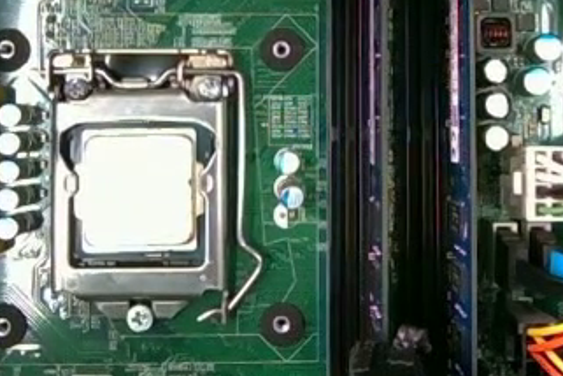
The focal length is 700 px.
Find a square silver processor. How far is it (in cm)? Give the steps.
Pixel: (135, 204)
Opposite edges: (136, 127), (136, 253)
Apparent size = 253 - 127 = 126 px
Real size ~ 3.3 cm
Distance from the camera = focal length * real size / apparent size = 700 * 3.3 / 126 = 18.3 cm
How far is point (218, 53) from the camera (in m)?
0.19
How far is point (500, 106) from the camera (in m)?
0.18
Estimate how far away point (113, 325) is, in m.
0.19
